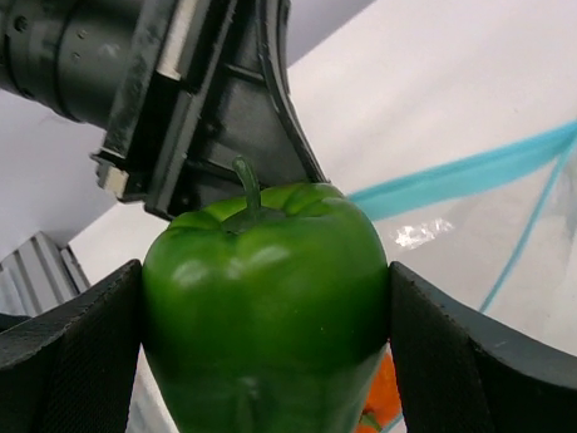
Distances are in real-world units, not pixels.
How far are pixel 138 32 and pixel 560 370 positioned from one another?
0.548 feet

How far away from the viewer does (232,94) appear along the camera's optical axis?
189mm

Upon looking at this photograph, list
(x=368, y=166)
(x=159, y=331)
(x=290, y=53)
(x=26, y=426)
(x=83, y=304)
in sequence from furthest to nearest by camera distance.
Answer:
(x=290, y=53) > (x=368, y=166) > (x=159, y=331) > (x=83, y=304) > (x=26, y=426)

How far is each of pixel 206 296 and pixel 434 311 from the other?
5.6 centimetres

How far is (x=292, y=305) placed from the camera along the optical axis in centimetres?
12.2

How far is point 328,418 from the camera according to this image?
0.453ft

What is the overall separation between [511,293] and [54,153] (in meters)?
0.569

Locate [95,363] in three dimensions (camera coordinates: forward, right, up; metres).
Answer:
(0.106, -0.043, -0.032)

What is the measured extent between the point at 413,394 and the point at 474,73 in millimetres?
562

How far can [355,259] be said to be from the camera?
0.133 m

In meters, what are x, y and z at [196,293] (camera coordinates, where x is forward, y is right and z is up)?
(0.124, -0.024, -0.019)

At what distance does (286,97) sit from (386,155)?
389 mm

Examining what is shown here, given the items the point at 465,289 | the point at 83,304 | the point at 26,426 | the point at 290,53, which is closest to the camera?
the point at 26,426

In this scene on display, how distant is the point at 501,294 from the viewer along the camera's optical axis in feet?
1.393

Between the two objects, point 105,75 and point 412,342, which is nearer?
point 412,342

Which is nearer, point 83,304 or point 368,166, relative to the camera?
point 83,304

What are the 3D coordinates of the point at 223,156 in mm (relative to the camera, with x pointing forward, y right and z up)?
(194, -25, 25)

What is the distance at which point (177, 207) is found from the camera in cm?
19.3

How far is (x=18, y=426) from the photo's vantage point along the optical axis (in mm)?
76

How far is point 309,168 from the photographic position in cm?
19.1

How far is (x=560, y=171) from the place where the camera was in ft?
1.568

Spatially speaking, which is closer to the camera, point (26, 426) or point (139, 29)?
point (26, 426)

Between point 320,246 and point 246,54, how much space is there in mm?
93
